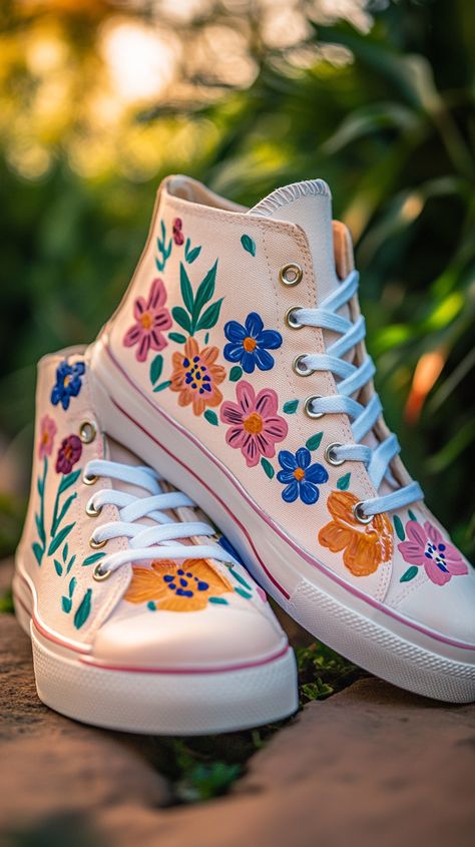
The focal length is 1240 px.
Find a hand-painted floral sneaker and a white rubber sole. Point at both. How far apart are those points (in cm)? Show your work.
Hand-painted floral sneaker: at (134, 587), depth ≈ 52.0 cm
White rubber sole: at (157, 688), depth ≈ 48.1 cm
Offset across the image ≈ 3.6 cm
Depth offset = 52.0 - 48.1 = 3.9 cm
Distance = sqrt(offset across the image^2 + depth offset^2) = sqrt(3.6^2 + 3.9^2) = 5.3 cm
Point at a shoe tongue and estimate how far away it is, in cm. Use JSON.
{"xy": [312, 223], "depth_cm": 58.4}
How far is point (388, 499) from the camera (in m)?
0.557
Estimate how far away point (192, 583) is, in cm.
52.4
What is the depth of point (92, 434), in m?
0.600
